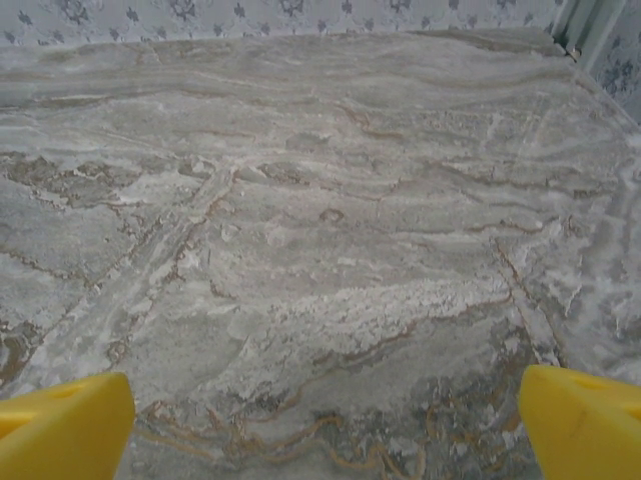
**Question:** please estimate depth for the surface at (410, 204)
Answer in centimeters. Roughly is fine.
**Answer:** Its depth is about 25 centimeters.

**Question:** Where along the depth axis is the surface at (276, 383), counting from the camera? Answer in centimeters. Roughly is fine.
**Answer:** 17 centimeters, roughly.

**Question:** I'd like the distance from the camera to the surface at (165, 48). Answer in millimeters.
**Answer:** 392 millimeters or so.

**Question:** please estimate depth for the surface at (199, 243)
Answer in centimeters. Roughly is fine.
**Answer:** About 23 centimeters.

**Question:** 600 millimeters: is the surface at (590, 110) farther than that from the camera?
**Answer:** no

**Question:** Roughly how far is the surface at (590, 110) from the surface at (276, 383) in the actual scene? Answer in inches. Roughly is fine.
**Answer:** ~12 inches

